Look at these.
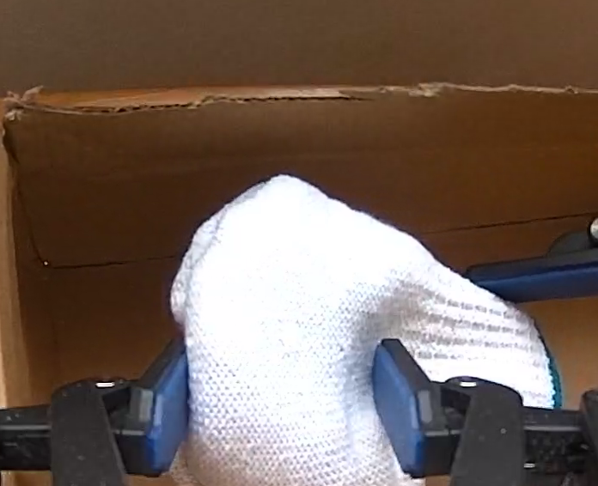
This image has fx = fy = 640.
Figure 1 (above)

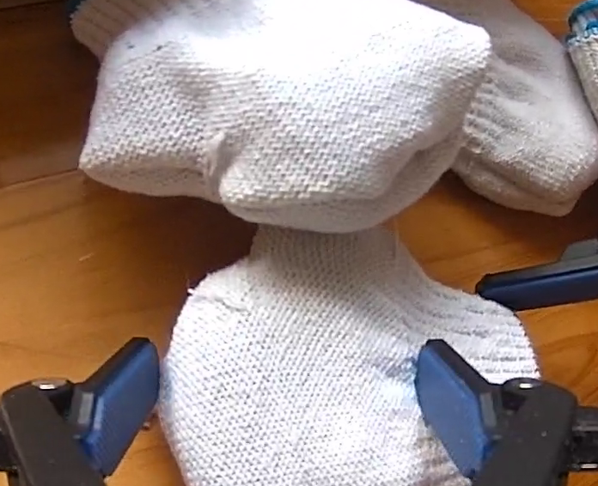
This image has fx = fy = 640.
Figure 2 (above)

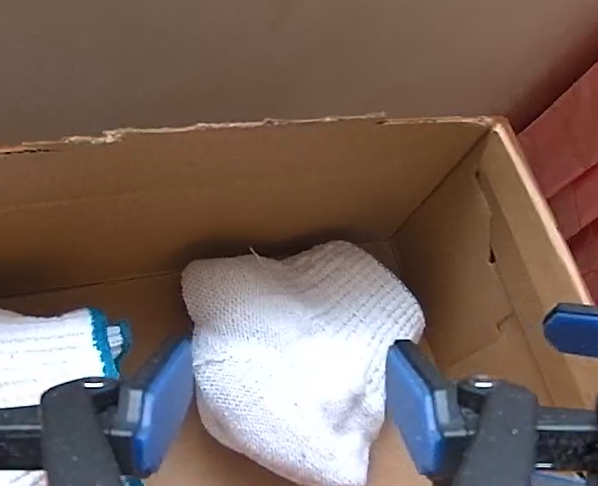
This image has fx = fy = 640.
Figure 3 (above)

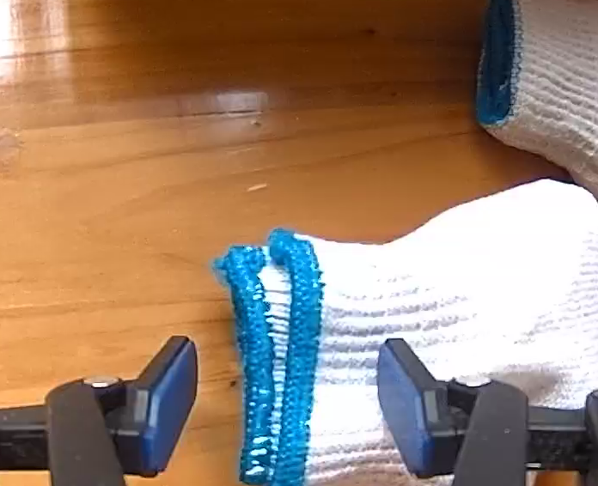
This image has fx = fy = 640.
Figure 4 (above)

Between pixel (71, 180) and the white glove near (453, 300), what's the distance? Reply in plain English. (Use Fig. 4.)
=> About 4.5 in.
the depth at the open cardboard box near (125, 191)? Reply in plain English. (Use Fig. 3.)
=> The camera is 9.0 in from the open cardboard box near (125, 191).
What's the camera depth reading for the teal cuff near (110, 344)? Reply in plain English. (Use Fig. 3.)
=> It's about 8.9 in away.
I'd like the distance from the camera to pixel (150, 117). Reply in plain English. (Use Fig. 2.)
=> That's 5.8 in.
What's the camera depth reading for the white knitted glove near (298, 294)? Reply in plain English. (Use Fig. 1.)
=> I'd estimate 5.9 in.
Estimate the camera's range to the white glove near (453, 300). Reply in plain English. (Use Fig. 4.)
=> Close to 6.5 in.
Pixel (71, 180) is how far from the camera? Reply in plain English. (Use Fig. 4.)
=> Somewhere near 7.2 in.
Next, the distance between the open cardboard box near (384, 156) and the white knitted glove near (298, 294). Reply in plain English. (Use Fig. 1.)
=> Just about 3.3 in.
